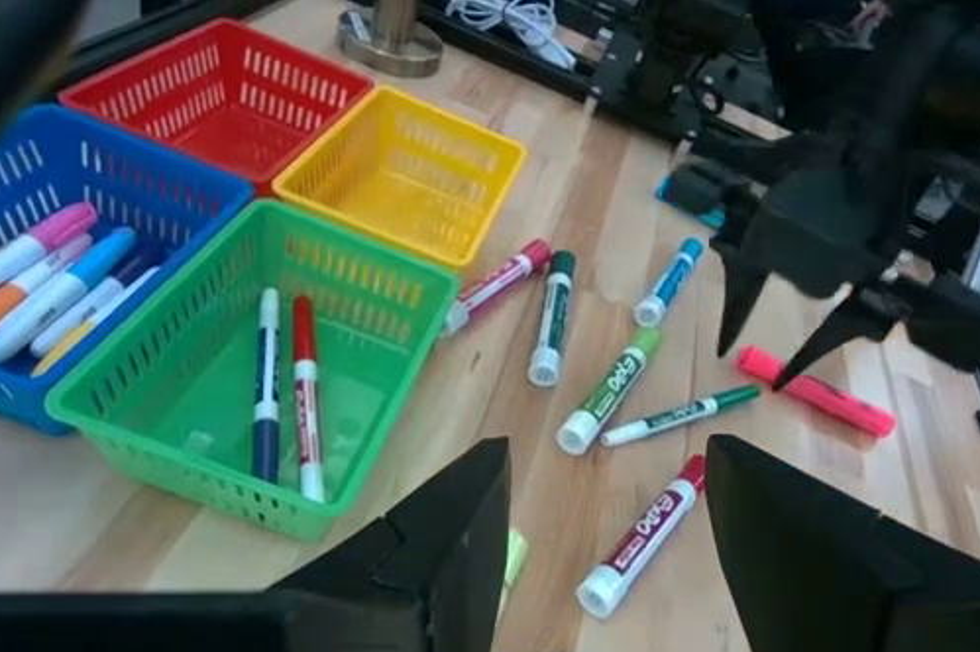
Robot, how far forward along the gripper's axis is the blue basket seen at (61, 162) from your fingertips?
The blue basket seen at (61, 162): 24.5 centimeters.
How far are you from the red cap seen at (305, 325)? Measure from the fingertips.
approx 27.3 centimeters
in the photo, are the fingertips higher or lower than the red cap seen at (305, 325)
In the photo, the fingertips appear lower than the red cap seen at (305, 325).
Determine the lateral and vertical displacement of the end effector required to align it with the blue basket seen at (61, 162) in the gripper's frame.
You'd move 26.8 centimeters to the left and 3.9 centimeters up.
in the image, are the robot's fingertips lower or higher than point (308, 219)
The robot's fingertips are lower in the image.
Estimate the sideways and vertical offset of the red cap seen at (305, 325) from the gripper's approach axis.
The sideways and vertical offset from the gripper's axis to the red cap seen at (305, 325) is 14.5 centimeters to the left and 4.4 centimeters down.
